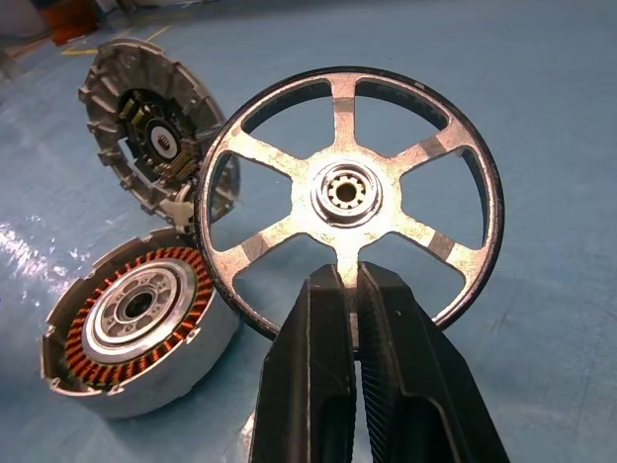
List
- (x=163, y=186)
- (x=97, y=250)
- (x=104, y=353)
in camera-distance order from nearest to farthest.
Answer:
(x=104, y=353) → (x=163, y=186) → (x=97, y=250)

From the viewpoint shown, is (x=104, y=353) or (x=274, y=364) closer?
(x=274, y=364)

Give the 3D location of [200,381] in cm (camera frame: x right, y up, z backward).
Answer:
(-5.1, -7.1, -18.4)

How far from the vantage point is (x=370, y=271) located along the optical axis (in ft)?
0.304

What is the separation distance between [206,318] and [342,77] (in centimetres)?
11.7

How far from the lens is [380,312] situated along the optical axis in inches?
3.03

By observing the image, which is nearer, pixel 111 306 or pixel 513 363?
pixel 513 363

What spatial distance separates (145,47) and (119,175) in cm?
8.1

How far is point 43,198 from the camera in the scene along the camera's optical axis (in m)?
0.380

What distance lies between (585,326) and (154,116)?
0.207 m

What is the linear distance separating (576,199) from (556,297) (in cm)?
6.8

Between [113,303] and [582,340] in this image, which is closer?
[582,340]

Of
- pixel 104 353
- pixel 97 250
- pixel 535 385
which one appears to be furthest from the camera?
pixel 97 250

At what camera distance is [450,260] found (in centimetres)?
9.9

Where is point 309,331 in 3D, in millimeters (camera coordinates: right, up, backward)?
(0, -18, -71)

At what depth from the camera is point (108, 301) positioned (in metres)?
0.198

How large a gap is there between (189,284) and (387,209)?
0.126 metres

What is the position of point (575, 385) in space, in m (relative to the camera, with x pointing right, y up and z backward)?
(0.100, -0.057, -0.146)

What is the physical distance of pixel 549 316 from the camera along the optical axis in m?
0.168

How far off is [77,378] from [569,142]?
0.299 m

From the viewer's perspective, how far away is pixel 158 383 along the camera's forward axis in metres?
0.160

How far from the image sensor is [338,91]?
106mm

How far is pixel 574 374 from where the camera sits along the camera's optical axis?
0.149m
